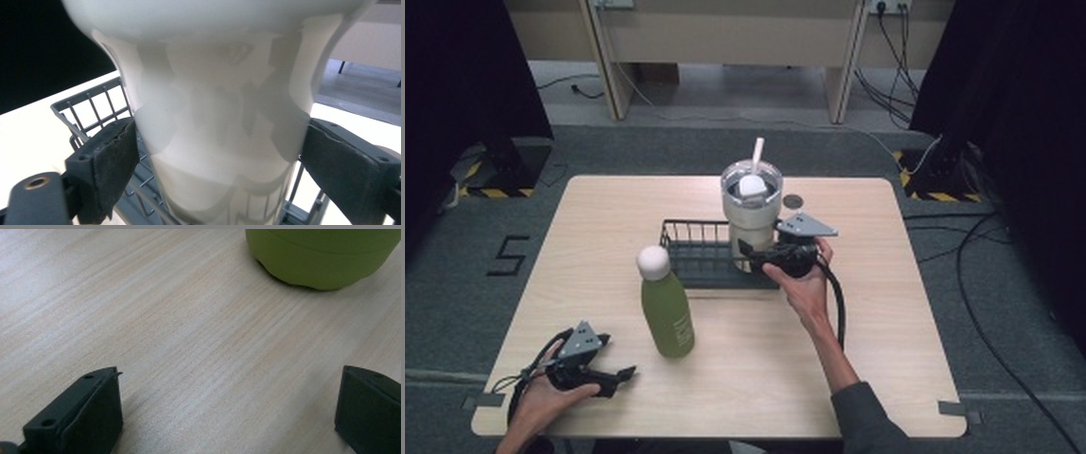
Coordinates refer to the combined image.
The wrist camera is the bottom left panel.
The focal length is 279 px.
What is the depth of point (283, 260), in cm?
12.4
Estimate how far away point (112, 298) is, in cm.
13.3
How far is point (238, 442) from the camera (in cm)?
10.0
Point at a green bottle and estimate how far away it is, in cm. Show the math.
Position in the image: (326, 247)
Endpoints: (250, 249), (392, 249)
Span in the image = 392 − 250 = 142 px
Real span ≈ 6.1 cm
Distance = focal length × real span ÷ span in the image = 279 × 6.1 ÷ 142 = 12.0 cm
